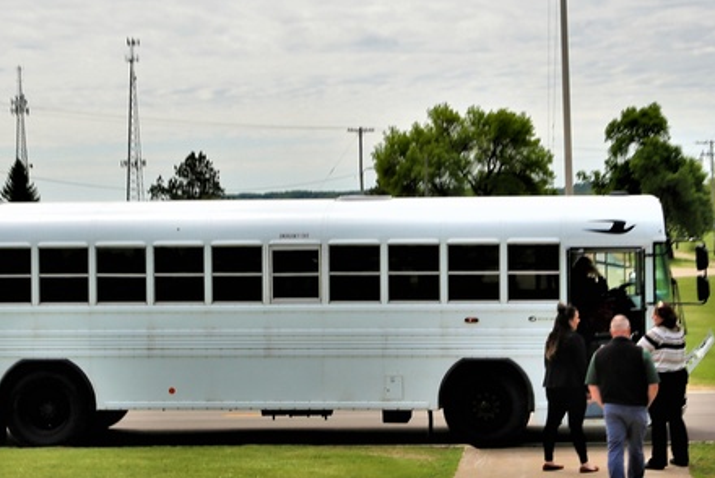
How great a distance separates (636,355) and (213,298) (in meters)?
6.76

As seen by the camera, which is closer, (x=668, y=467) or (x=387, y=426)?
(x=668, y=467)

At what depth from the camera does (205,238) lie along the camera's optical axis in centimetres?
1824

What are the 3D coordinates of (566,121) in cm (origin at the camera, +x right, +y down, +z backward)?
(405, -228, -2860)

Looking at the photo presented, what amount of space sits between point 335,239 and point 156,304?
235 centimetres

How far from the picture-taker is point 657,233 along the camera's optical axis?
57.7 feet

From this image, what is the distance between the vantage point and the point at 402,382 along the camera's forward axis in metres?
17.7

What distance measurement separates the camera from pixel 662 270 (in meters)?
17.6

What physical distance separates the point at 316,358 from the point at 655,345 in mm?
4797

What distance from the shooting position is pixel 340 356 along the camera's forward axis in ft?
58.4

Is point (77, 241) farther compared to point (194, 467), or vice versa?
point (77, 241)

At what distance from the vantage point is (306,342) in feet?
58.7

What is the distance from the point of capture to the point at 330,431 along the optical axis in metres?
20.0

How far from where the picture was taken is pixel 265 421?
21716 mm

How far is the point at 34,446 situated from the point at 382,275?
15.8 ft

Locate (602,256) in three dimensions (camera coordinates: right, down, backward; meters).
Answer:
(2.91, 0.20, -17.57)

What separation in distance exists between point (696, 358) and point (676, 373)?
9.80 ft

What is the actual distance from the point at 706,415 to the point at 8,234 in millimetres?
9970

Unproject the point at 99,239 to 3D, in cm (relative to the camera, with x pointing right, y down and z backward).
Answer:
(-320, 1, -1845)

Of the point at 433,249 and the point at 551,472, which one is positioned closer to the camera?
the point at 551,472

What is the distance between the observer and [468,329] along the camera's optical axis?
1755 cm
